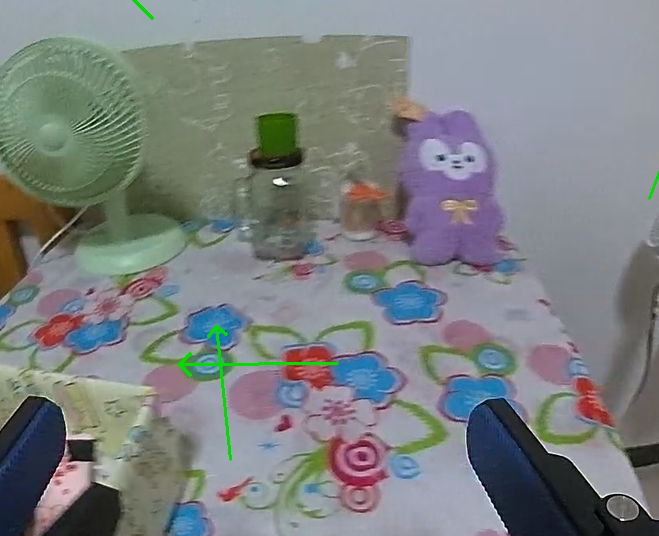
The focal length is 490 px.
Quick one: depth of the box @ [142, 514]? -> In this image, the depth of the box @ [142, 514] is roughly 252 millimeters.
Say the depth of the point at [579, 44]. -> The camera is separated from the point at [579, 44] by 625 millimeters.
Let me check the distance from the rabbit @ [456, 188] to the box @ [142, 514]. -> From the rabbit @ [456, 188] to the box @ [142, 514] it is 522 millimeters.
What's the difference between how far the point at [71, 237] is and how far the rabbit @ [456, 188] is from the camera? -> The difference in camera distance, the point at [71, 237] minus the rabbit @ [456, 188], is 100 millimeters.
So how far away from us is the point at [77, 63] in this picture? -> The point at [77, 63] appears at a camera distance of 451 millimeters.
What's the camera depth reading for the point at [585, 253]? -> The z-distance from the camera to the point at [585, 253] is 790 millimeters.
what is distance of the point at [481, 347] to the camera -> The distance from the camera to the point at [481, 347] comes out to 485 millimeters.
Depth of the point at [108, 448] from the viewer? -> Judging by eye, the point at [108, 448] is 308 millimeters from the camera.
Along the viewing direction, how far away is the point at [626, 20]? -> Looking through the camera, the point at [626, 20] is about 597 millimeters away.
